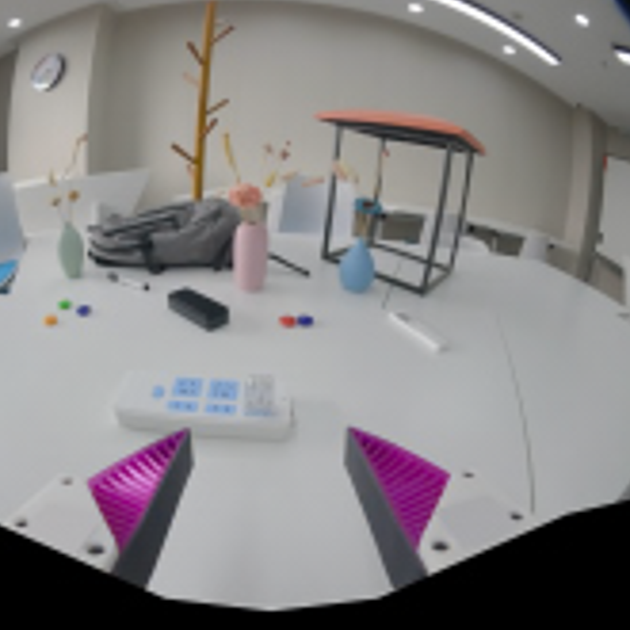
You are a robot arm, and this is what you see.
nearer the camera, the spot at 211,383 or the spot at 330,150:
The spot at 211,383
estimated depth of the spot at 9,158:
1788 millimetres
dist the spot at 250,204 to the spot at 219,414:
448 millimetres
the spot at 219,414 camera range:
353 millimetres
closer to camera (the spot at 418,307 vs the spot at 108,143):
The spot at 418,307
